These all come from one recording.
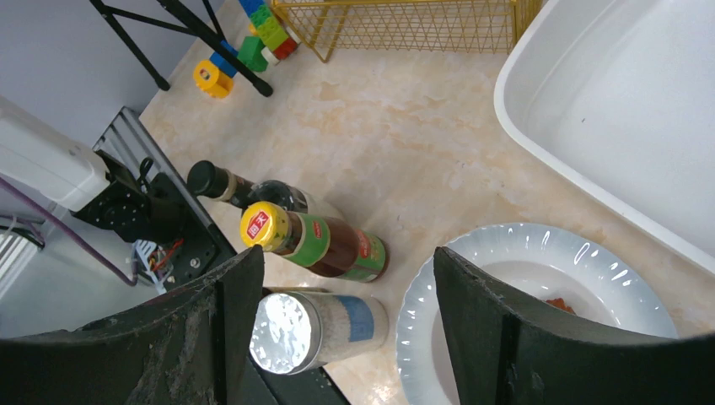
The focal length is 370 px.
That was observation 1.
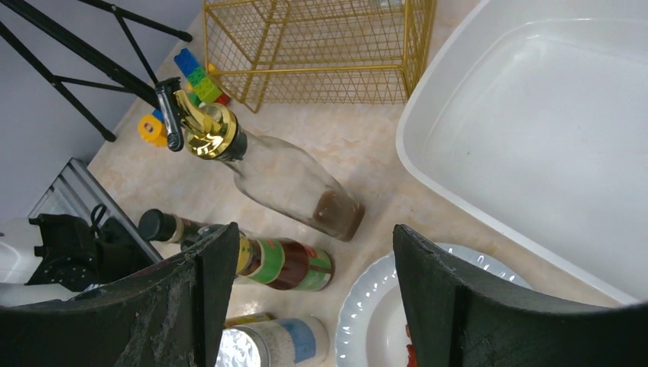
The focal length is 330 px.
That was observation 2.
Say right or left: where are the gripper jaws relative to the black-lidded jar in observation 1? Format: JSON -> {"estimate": "right"}
